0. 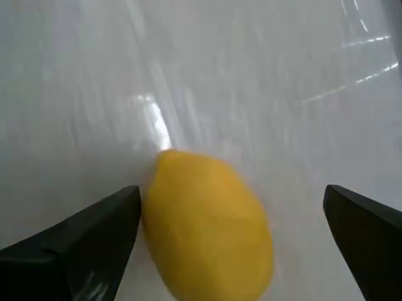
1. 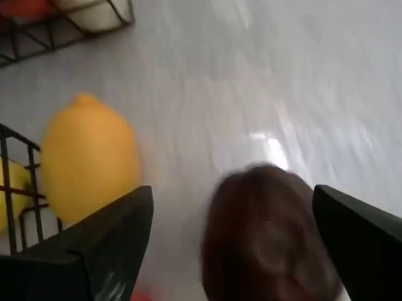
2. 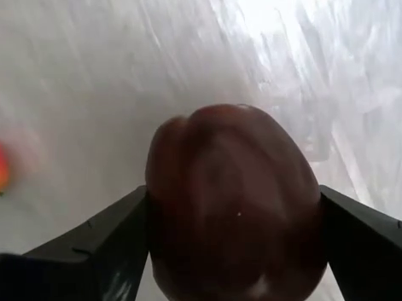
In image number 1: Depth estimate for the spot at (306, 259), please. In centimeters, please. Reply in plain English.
The camera is separated from the spot at (306, 259) by 11.0 cm.
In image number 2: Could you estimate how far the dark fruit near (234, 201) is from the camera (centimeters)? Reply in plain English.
The camera is separated from the dark fruit near (234, 201) by 8.2 cm.
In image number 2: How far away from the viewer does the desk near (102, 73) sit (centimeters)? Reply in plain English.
The depth of the desk near (102, 73) is 13.1 cm.
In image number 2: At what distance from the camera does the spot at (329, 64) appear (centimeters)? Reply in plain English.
Looking through the camera, the spot at (329, 64) is about 12.7 cm away.
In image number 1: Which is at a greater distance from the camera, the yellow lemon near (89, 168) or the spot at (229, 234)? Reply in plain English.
When the yellow lemon near (89, 168) and the spot at (229, 234) are compared by camera distance, the farther is the yellow lemon near (89, 168).
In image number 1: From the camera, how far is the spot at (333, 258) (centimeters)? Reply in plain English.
The distance between the lens and the spot at (333, 258) is 9.0 cm.
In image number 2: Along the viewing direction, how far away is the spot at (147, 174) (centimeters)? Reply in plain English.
The spot at (147, 174) has a depth from the camera of 10.2 cm.
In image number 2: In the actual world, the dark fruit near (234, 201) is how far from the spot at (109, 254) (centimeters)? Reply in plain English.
The 3D distance between the dark fruit near (234, 201) and the spot at (109, 254) comes to 3.7 cm.
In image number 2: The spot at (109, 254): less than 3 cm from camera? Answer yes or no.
no
